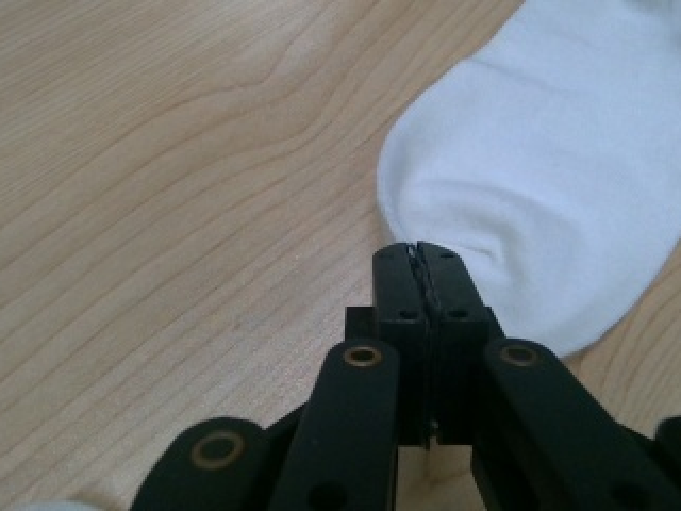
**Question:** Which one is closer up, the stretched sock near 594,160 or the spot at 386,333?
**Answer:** spot at 386,333

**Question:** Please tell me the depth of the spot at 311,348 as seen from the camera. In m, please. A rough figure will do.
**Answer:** 0.12

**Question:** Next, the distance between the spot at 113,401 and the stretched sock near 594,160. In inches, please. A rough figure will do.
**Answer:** 5

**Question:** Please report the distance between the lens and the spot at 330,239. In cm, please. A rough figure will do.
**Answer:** 13

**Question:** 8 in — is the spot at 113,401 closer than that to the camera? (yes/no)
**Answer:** yes

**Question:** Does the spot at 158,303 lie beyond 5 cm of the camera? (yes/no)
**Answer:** yes

